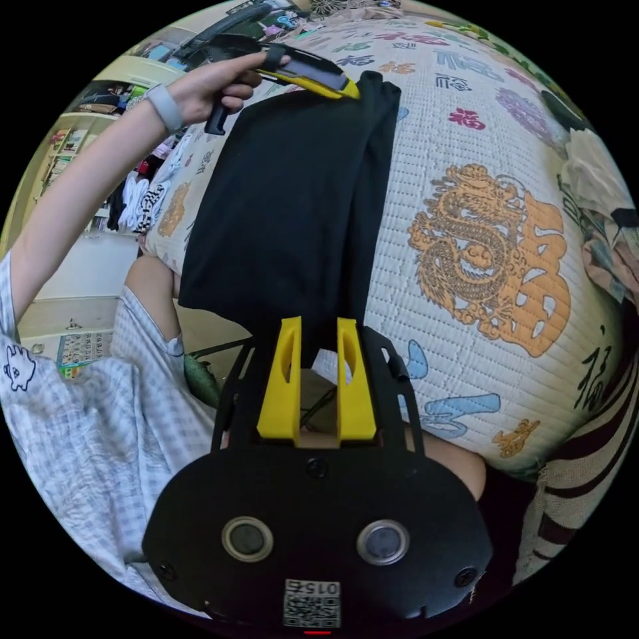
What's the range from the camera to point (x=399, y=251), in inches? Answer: 5.4 inches.
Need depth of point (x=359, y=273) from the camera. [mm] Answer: 151 millimeters.
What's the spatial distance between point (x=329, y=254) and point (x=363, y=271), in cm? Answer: 3.3 centimeters.
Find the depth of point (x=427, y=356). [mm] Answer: 131 millimeters.
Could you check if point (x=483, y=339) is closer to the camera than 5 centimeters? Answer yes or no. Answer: No.
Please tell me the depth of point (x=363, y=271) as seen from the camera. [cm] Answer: 14.9 centimeters.
